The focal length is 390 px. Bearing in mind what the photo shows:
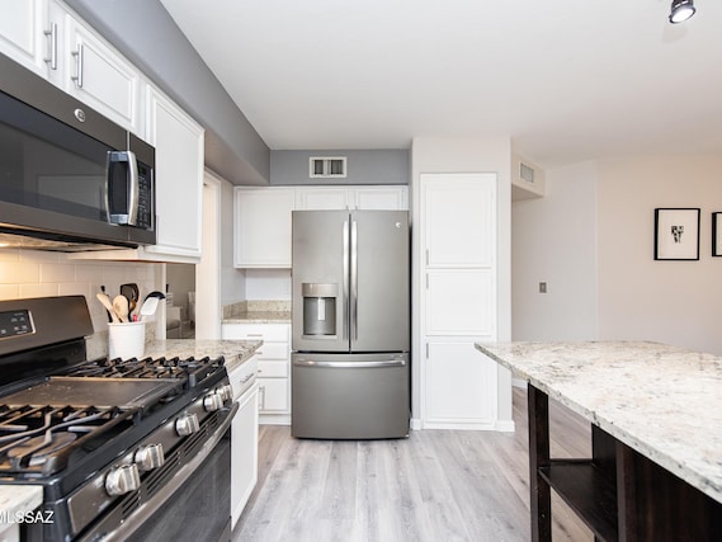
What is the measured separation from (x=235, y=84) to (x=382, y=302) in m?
1.77

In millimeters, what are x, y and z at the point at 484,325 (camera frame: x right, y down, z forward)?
(1005, 446, 3190)

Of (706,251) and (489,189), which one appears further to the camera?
(706,251)

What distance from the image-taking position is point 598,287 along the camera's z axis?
12.3ft

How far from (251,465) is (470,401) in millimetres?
1850

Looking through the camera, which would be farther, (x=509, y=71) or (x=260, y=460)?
(x=260, y=460)

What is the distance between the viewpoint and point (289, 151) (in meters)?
3.54

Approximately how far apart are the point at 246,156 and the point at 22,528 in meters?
2.51

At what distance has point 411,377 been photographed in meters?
3.22

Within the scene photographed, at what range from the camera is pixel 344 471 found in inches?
98.1

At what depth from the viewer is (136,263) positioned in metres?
2.02

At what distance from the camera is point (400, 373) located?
2.96 meters

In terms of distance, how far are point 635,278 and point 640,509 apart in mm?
3347

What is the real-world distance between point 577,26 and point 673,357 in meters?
1.50

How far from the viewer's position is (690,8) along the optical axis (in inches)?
56.2

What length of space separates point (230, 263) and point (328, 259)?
1.05 metres

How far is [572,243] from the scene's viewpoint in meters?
3.98

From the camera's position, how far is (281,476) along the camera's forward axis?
2.41 meters

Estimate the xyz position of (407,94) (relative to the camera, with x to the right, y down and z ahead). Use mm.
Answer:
(294, -1116, 2446)

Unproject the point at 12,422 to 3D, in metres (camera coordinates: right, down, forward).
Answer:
(-0.83, 0.36, 0.89)

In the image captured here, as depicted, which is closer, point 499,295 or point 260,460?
point 260,460

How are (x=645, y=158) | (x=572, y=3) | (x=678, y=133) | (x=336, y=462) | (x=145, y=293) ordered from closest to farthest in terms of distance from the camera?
(x=572, y=3)
(x=145, y=293)
(x=336, y=462)
(x=678, y=133)
(x=645, y=158)

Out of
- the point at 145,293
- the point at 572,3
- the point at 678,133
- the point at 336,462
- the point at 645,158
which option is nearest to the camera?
the point at 572,3
